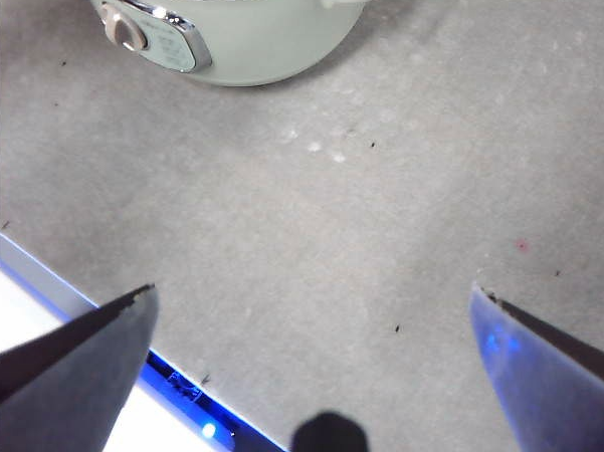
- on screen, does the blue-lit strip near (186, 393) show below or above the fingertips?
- Below.
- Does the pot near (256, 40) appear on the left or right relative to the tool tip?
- Left.
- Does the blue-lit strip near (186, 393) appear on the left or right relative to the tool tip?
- Left.
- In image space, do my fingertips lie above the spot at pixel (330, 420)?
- Yes.
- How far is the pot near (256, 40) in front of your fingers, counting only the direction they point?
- About 258 millimeters.
